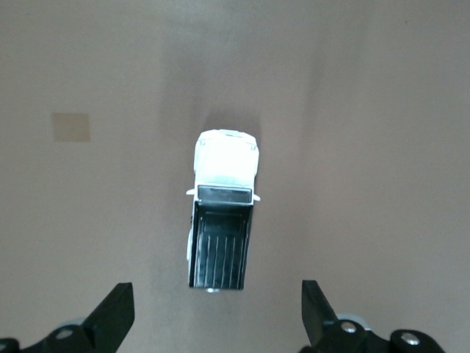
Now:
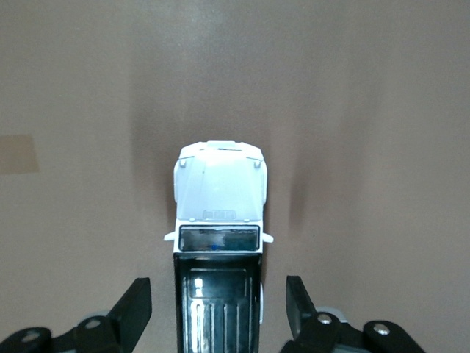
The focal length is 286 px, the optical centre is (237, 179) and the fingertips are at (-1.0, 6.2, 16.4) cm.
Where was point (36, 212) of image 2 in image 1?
[84, 172]
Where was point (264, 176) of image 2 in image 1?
[256, 157]
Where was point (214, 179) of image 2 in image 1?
[223, 155]
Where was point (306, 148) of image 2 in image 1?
[286, 140]
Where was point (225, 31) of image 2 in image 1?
[236, 54]
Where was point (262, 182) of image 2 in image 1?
[255, 161]
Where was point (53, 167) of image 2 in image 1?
[101, 139]
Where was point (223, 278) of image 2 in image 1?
[226, 220]
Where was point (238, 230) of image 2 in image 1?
[237, 191]
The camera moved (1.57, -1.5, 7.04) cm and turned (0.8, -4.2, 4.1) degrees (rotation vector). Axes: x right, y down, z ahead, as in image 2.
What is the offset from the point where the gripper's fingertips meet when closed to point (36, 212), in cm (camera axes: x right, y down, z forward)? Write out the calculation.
Match in image 1: (84, 172)
Lens distortion: small
Corrected for the turn = (84, 172) rotated by (-0.8, 4.2, -4.1) degrees = (110, 186)
Shift in x = 110 - 36 = 74 px
Pixels from centre = 110 - 237 = -127 px
Depth = (focal length * move right - pixels from centre * move ahead) / shift = (286 * 1.57 - (-127) * 7.04) / 74 = (449.02 - (-894.08)) / 74 = 1343.1 / 74 = 18.1 cm
Right of the camera ~ -12.9 cm
Down from the camera ~ 2.1 cm
Offset = (right, down, depth) - fingertips = (-12.9, 2.1, 18.1) - (-1.0, 6.2, 16.4) = (-11.9, -4.1, 1.7) cm
Is that point where the fingertips would close? no
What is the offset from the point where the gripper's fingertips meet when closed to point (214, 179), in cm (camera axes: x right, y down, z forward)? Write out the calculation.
Match in image 1: (223, 155)
Lens distortion: small
Corrected for the turn = (223, 155) rotated by (-0.8, 4.2, -4.1) degrees = (242, 159)
Shift in x = 242 - 214 = 28 px
Pixels from centre = 242 - 237 = 5 px
Depth = (focal length * move right - pixels from centre * move ahead) / shift = (286 * 1.57 - 5 * 7.04) / 28 = (449.02 - 35.2) / 28 = 413.82 / 28 = 14.8 cm
Right of the camera = (x - centre x) * depth / focal length = (214 - 237) * 14.8 / 286 = -1.2 cm
Down from the camera = (y - centre y) * depth / focal length = (179 - 179) * 14.8 / 286 = 0.0 cm
Offset = (right, down, depth) - fingertips = (-1.2, 0.0, 14.8) - (-1.0, 6.2, 16.4) = (-0.2, -6.2, -1.6) cm
Is that point where the fingertips would close? no
